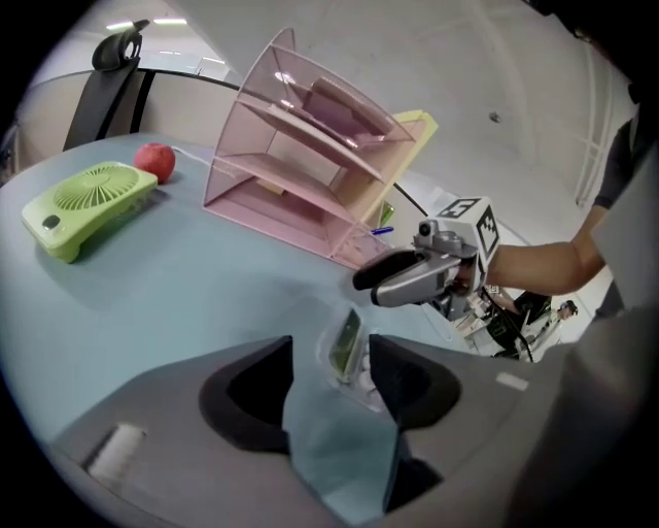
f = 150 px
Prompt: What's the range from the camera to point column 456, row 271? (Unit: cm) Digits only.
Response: 14.7

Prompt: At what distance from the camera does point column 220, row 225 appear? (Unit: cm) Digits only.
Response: 19.7

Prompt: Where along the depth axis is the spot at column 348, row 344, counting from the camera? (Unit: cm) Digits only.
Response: 15.3

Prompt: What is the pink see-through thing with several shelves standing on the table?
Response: It is a desktop organizer with open compartments.

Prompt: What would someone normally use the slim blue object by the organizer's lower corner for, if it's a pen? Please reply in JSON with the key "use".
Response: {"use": "writing or drawing"}

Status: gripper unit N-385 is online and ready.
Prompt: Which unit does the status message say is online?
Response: Unit N-385.

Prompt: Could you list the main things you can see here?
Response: I can see a green portable fan, a round red object, a pink organizer, a blue pen, a black chair, a person's arm and gripper devices on or around a light blue table.

